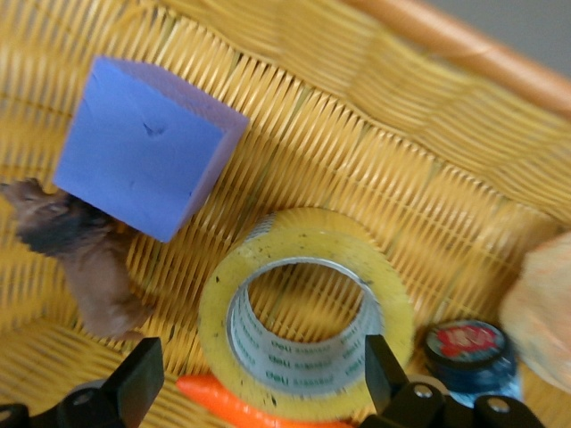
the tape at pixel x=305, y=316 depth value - 0.22 m
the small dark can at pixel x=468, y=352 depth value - 0.19 m
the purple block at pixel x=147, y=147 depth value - 0.14 m
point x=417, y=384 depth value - 0.11 m
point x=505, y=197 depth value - 0.19 m
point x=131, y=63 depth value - 0.15 m
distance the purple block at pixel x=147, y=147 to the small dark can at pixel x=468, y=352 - 0.20 m
